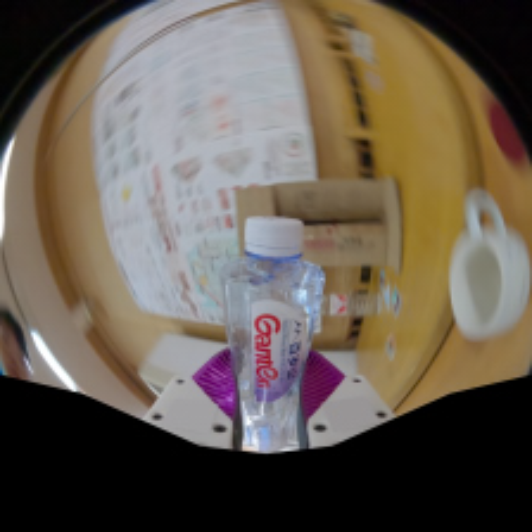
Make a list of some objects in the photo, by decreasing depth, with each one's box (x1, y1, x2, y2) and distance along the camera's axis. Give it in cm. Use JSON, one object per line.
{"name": "white printed paper sheet", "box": [93, 2, 316, 323], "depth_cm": 56.3}
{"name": "cardboard box", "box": [235, 178, 401, 273], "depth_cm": 50.6}

